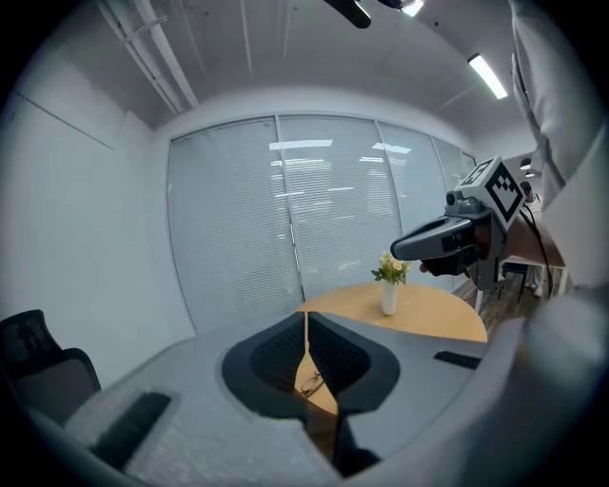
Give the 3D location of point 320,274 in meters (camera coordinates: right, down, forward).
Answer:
(0.126, 0.264, 1.184)

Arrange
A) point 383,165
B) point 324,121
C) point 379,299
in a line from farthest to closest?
1. point 383,165
2. point 324,121
3. point 379,299

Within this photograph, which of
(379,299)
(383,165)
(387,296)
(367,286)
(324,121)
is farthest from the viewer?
(383,165)

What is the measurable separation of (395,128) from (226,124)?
1.82 metres

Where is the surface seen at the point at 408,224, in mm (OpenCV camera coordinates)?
(1093, -192, 1322)

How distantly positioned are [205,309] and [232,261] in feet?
1.72

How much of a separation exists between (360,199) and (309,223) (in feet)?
1.70

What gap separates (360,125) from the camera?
1191mm

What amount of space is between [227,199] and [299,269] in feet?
2.66

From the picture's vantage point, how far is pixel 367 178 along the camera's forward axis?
122.2 cm

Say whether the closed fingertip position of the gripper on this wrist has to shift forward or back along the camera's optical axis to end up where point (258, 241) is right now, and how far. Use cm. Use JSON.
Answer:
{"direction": "forward", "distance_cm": 98.5}

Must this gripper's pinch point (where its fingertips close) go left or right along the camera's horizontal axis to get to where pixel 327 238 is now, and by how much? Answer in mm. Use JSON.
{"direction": "right", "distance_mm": 180}

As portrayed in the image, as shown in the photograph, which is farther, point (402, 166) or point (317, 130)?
point (402, 166)

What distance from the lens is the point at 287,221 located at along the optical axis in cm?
112.7

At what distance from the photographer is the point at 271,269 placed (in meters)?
1.12

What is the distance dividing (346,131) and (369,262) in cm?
128.6

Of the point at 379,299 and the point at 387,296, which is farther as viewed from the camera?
the point at 379,299

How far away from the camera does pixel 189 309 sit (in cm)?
100.7

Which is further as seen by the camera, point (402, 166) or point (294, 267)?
point (402, 166)

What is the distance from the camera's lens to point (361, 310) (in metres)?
0.73

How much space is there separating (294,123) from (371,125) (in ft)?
2.77

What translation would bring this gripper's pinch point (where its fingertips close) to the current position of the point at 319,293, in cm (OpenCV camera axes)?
(11.2, 38.0, 108.0)

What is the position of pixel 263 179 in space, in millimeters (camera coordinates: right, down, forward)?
(-340, -516, 1079)

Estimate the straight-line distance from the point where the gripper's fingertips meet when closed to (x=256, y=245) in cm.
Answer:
105.9

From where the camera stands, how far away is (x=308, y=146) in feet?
3.67

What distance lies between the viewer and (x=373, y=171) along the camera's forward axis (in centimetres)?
123.0

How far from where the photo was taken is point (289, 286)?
115.4 cm
